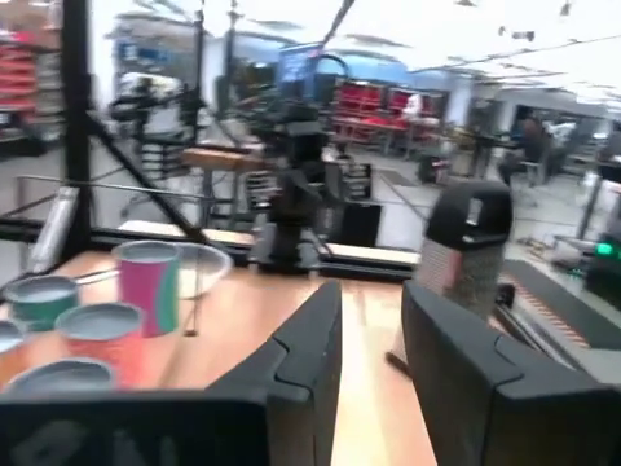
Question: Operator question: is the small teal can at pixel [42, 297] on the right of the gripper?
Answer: no

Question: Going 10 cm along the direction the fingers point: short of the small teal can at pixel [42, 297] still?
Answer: yes

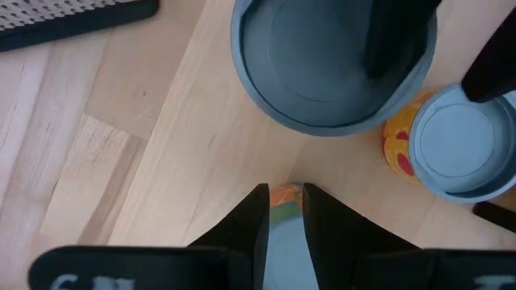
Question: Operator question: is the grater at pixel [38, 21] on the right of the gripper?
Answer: no

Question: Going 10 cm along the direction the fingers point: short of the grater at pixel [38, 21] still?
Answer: no

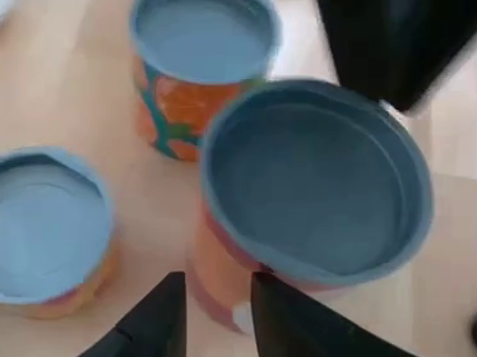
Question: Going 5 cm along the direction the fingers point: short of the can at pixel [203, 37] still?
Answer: yes

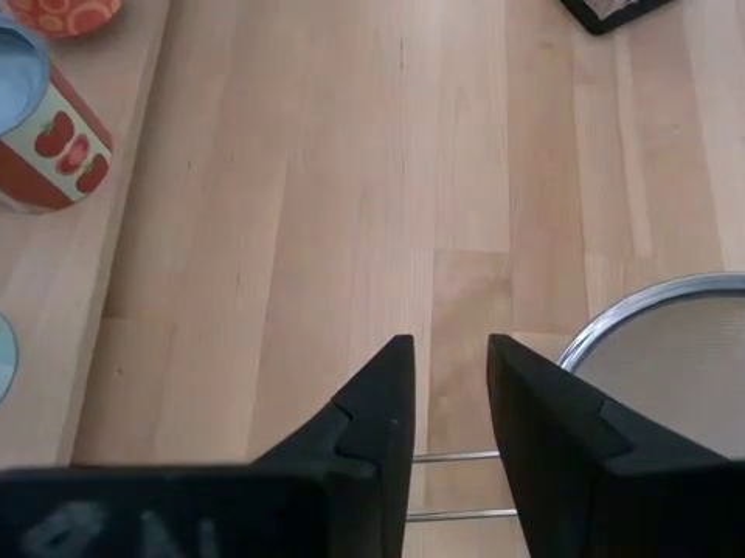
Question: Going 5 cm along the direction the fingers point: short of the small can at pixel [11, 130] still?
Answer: yes

